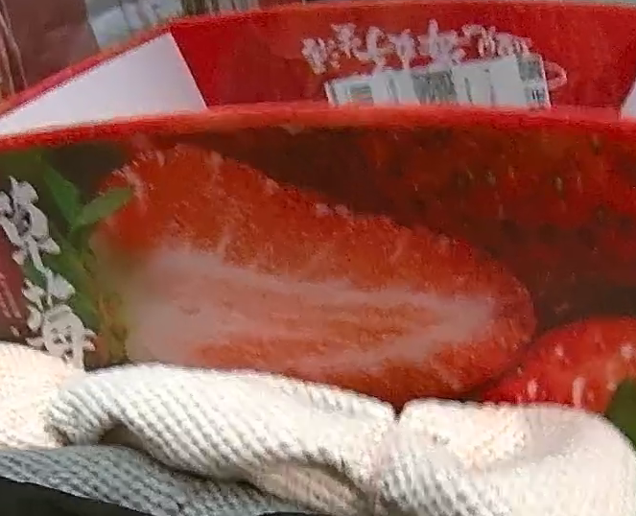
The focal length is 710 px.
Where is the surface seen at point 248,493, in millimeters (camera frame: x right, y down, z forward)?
(-20, 68, 198)

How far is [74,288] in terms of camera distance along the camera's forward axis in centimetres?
27.1

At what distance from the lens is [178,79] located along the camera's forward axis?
449 millimetres

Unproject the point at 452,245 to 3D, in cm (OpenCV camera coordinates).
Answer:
(3.8, -0.5, 20.4)

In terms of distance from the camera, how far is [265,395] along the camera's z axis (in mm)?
208

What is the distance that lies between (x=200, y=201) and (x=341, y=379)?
7.6 centimetres

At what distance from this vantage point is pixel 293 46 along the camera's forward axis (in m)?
0.429

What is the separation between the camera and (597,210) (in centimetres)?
18.2

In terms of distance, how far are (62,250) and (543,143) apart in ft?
0.583

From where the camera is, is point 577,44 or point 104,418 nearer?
point 104,418

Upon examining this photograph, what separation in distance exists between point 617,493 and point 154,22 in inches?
33.82

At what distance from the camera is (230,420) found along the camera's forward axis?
20.0cm

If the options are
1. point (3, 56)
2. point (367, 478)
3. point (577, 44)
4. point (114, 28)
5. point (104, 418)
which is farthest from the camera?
point (114, 28)

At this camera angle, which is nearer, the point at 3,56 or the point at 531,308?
the point at 531,308

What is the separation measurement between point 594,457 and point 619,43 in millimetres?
266

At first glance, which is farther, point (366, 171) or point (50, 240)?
point (50, 240)

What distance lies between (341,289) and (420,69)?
0.737 ft

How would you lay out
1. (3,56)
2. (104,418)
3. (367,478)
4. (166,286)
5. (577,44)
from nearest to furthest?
(367,478) < (104,418) < (166,286) < (577,44) < (3,56)

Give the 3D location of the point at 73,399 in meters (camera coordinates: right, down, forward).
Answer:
(-0.084, 0.047, 0.233)

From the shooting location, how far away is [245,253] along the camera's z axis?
0.232 m

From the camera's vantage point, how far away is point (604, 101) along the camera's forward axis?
0.374 m

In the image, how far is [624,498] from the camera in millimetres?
164

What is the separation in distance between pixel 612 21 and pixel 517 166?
8.97 inches
